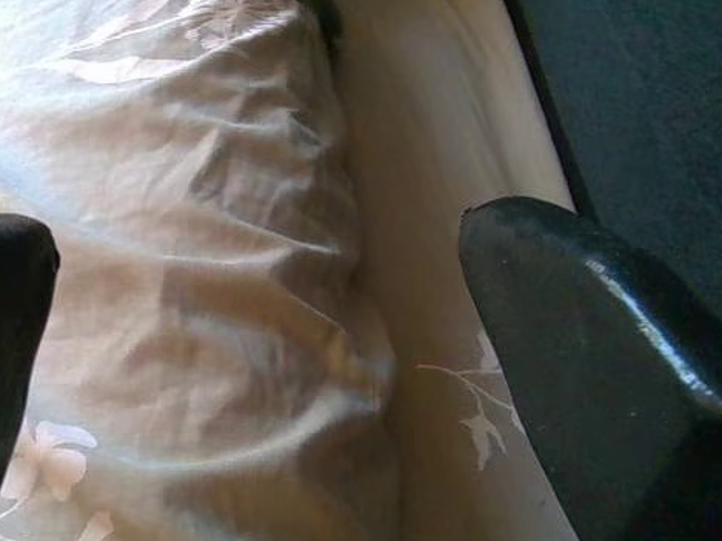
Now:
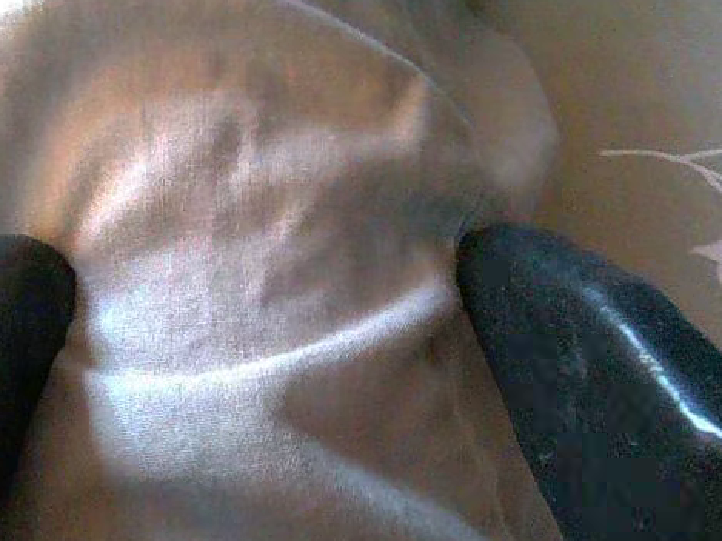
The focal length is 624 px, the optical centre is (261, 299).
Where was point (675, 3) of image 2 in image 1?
[452, 298]
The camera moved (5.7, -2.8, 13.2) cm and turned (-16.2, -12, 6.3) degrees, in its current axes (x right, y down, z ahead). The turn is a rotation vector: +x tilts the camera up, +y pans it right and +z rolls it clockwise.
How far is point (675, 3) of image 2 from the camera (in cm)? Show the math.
Same point in image 1: (452, 298)
Lens distortion: small
Without the rotation = (452, 298) rotated by (16.2, 12, -6.3) degrees = (610, 75)
Parallax in y = 75 - 3 = 72 px
Pixels from centre = 75 - 299 = -224 px
Depth = (focal length · move down - pixels from centre · move ahead) / parallax = (624 · (-2.8) - (-224) · 13.2) / 72 = (-1747.2 - (-2956.8)) / 72 = 1209.6 / 72 = 16.8 cm
